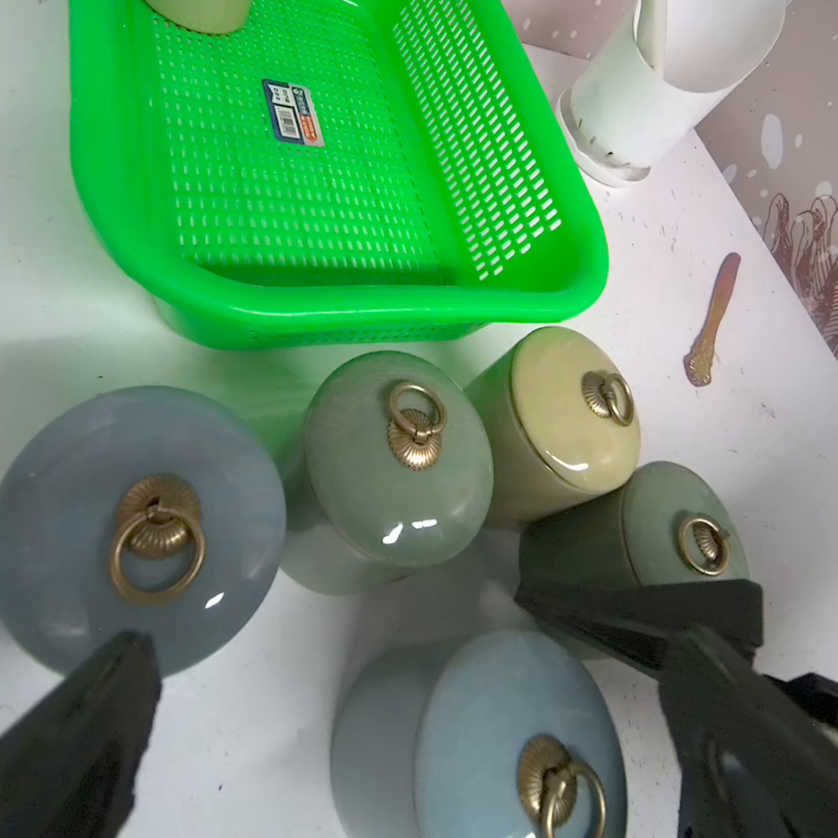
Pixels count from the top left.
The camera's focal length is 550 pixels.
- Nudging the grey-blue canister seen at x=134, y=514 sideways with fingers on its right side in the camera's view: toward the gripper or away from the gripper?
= away from the gripper
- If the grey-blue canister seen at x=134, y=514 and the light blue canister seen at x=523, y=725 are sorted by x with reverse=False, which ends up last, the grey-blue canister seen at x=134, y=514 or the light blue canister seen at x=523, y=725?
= the light blue canister
